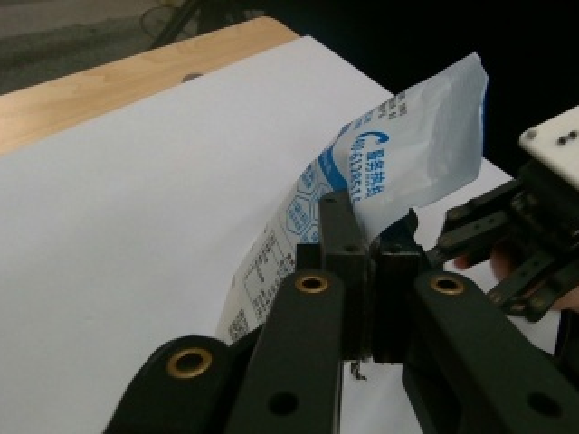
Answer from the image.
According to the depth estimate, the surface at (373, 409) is 30.0 cm from the camera.
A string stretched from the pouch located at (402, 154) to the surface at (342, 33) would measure 74.8 cm.
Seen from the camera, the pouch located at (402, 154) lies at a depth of 10.2 cm.
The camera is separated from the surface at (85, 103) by 43.3 cm.
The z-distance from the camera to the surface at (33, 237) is 30.6 cm.
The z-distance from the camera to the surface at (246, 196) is 39.4 cm.
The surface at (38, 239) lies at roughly 30.6 cm from the camera.
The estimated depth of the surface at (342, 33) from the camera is 76.2 cm.
